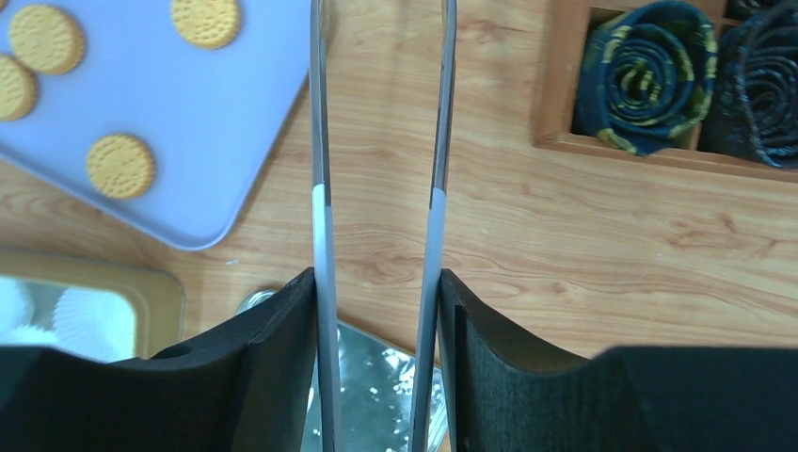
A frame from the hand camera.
Hooking the cookie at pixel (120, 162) and towing it rightward across the picture would take it which way, toward the centre or away from the centre?
(a) away from the centre
(b) toward the centre

(b)

Trimming one side off the image so that the cookie stays in, which side goes, the right or left?
(a) right
(b) left

(a)

